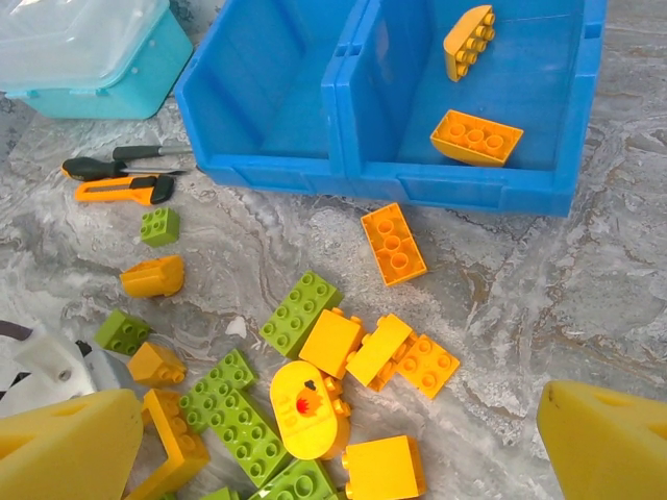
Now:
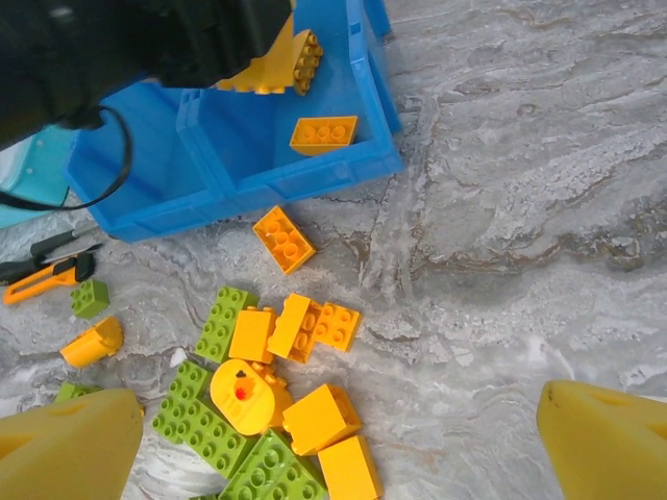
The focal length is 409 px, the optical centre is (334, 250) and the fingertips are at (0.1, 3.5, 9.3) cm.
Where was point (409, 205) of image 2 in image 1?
[553, 257]
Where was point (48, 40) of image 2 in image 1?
out of view
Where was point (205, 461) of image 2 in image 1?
[239, 459]
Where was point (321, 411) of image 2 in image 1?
[393, 466]
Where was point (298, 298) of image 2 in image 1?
[398, 322]
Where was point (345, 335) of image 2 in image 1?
[437, 383]
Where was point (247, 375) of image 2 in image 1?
[316, 390]
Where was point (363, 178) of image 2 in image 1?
[512, 209]
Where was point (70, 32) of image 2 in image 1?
out of view
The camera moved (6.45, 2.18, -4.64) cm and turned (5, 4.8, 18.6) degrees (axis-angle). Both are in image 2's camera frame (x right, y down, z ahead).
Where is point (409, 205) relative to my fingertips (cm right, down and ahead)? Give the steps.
Match in image 1: (553, 257)
Lens distortion: small
With the camera's turn undone = (553, 257) rotated by (-5, -4.8, -18.6) degrees = (508, 229)
Parallax in x = 508 - 409 = 99 px
Pixels from centre = 508 - 334 = 174 px
Depth = (focal length * move right - pixels from centre * move ahead) / parallax = (409 * 6.45 - 174 * (-4.64)) / 99 = (2638.05 - (-807.36)) / 99 = 3445.41 / 99 = 34.8 cm
Right of the camera = (x - centre x) * depth / focal length = (409 - 334) * 34.8 / 409 = 6.4 cm
Down from the camera = (y - centre y) * depth / focal length = (205 - 250) * 34.8 / 409 = -3.8 cm
Offset = (right, down, depth) - fingertips = (6.4, -3.8, 34.8) - (0.1, 3.5, 9.3) = (6.3, -7.3, 25.5) cm
Between the fingers? no
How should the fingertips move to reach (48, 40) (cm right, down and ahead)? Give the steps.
Match in image 1: out of view, so can't triangulate
Depth by eye ≈ 14.9 cm
Right of the camera ≈ -10.6 cm
Down from the camera ≈ -7.8 cm
Offset = (right, down, depth) - fingertips = (-10.6, -7.8, 14.9) - (0.1, 3.5, 9.3) = (-10.7, -11.3, 5.6) cm
Between the fingers? no
